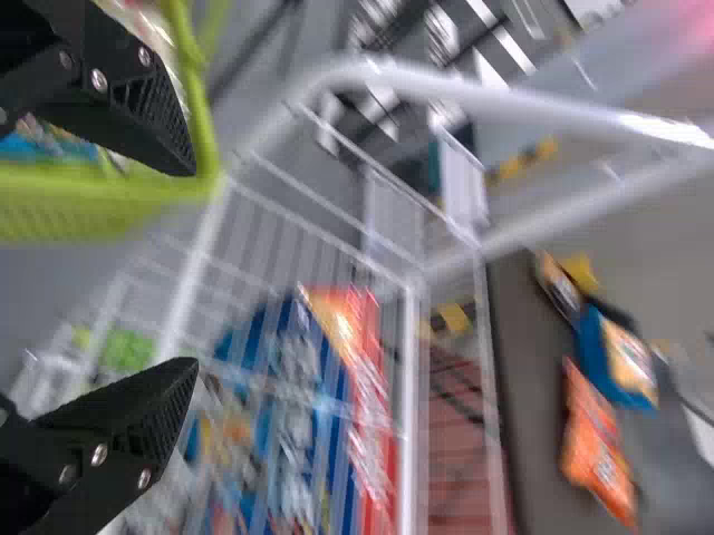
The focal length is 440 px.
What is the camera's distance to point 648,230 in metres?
1.38

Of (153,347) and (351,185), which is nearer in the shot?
(153,347)

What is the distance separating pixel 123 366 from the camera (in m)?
0.75

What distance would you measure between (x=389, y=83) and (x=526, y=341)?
3.046 feet

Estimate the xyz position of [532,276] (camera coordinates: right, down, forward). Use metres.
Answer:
(0.492, 0.035, 1.265)

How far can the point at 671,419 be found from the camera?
13.584 ft

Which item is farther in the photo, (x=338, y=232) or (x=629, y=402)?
(x=338, y=232)

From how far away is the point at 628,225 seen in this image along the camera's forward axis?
1.41 metres

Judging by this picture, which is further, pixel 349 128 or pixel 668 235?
pixel 349 128

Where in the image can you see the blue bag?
(290, 390)

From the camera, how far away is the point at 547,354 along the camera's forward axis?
3.722 ft

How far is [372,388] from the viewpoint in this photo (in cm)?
44.4

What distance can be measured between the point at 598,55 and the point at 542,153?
15.83 inches

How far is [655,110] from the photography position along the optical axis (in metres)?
1.53

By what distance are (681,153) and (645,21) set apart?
1597 millimetres

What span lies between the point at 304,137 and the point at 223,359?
164.6 cm

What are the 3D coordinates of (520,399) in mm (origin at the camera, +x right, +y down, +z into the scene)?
(350, 299, 968)

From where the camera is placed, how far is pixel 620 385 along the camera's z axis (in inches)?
46.79
